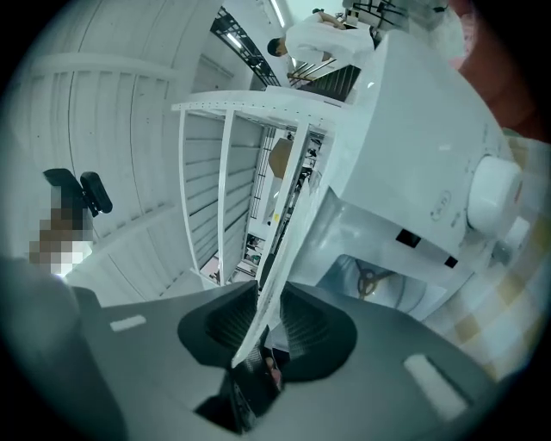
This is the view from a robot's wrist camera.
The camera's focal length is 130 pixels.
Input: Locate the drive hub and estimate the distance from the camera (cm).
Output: (373, 281), 22.7 centimeters
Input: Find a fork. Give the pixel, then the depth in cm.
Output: not visible
